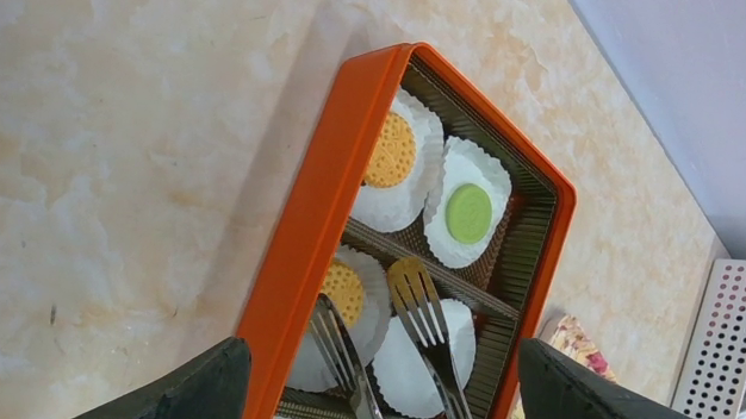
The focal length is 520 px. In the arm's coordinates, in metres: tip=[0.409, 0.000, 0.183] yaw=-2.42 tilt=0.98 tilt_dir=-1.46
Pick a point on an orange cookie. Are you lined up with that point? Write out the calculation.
Orange cookie: at (392, 162)
Going straight down, the gripper lands at: (182, 288)
Offset right in the image ≈ 0.130 m
Offset up in the image ≈ 0.073 m
Image right, in the arm's axes = (cos(yaw), sin(yaw)) = (cos(-2.42), sin(-2.42)) = (-0.751, -0.661)
Image up, in the arm's axes = (-sin(yaw), cos(yaw)) = (0.661, -0.751)
Move = offset right × image right + offset up × image up = 0.130 × (-0.751, -0.661) + 0.073 × (0.661, -0.751) = (-0.049, -0.141) m
Target = tip + move = (0.409, 0.000) + (-0.049, -0.141) = (0.360, -0.141) m
Length of the move = √((-0.049)² + (-0.141)²) = 0.149 m
Lined up (within 0.02 m)? 0.149 ≥ 0.02, so no
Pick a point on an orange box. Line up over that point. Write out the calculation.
Orange box: at (290, 289)
Going straight down, the gripper lands at: (182, 288)
Offset right in the image ≈ 0.041 m
Offset up in the image ≈ 0.000 m
Image right, in the arm's axes = (cos(yaw), sin(yaw)) = (cos(-2.42), sin(-2.42)) = (-0.751, -0.661)
Image up, in the arm's axes = (-sin(yaw), cos(yaw)) = (0.661, -0.751)
Move = offset right × image right + offset up × image up = 0.041 × (-0.751, -0.661) + 0.000 × (0.661, -0.751) = (-0.031, -0.027) m
Target = tip + move = (0.409, 0.000) + (-0.031, -0.027) = (0.378, -0.027) m
Length of the move = √((-0.031)² + (-0.027)²) = 0.041 m
Lined up before moving (within 0.02 m)? 0.041 ≥ 0.02, so no
